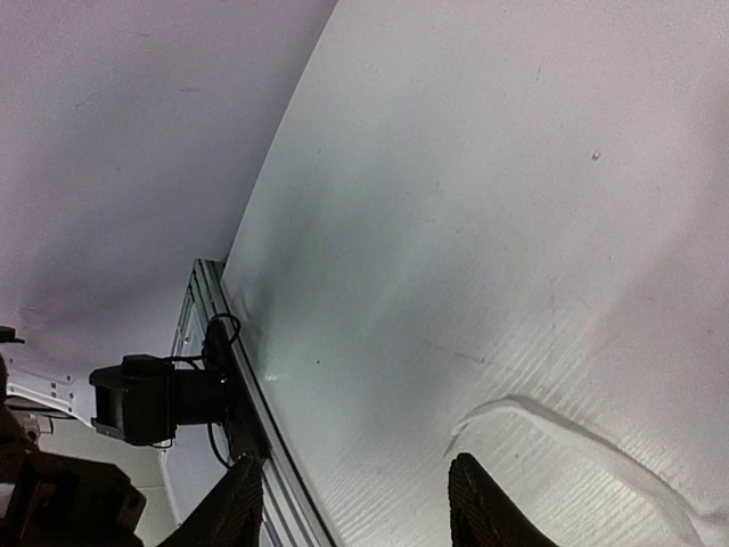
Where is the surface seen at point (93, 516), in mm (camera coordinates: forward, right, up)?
(137, -128, -119)

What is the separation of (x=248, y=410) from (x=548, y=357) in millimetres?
307

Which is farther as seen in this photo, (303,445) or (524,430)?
(303,445)

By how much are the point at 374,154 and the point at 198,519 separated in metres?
0.27

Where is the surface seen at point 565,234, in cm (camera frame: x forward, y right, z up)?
(16.9, 10.0, 1.9)

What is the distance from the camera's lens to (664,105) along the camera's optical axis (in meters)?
0.13

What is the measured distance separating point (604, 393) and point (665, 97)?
0.14 metres

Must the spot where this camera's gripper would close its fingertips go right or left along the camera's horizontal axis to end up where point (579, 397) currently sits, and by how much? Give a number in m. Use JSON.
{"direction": "right", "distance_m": 0.100}

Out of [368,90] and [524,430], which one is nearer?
[524,430]

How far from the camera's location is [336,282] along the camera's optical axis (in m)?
0.31

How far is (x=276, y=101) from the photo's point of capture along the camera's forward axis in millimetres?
421

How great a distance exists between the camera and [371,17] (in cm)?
30.9

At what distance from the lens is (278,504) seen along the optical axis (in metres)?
0.33

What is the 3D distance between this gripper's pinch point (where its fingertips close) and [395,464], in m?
0.16

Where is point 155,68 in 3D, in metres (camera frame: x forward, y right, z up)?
(0.334, -0.209, 0.214)

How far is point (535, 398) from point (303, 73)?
390 mm

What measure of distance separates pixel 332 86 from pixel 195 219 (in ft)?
0.80

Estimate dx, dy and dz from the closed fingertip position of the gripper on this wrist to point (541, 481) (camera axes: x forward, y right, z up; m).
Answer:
(0.067, 0.089, -0.051)

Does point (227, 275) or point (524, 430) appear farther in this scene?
point (227, 275)

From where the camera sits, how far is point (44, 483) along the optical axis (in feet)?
0.38

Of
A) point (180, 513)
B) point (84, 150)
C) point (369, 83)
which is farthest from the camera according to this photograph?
point (180, 513)

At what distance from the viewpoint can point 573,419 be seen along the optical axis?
0.15 meters

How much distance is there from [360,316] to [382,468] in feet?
0.36

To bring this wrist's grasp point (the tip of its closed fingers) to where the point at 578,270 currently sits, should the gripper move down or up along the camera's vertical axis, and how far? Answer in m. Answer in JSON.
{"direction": "up", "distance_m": 0.053}

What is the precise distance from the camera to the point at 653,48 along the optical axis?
5.10 inches

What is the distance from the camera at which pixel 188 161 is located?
0.42 m

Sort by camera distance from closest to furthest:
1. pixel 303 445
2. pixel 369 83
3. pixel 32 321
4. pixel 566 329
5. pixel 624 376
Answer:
1. pixel 624 376
2. pixel 566 329
3. pixel 369 83
4. pixel 303 445
5. pixel 32 321
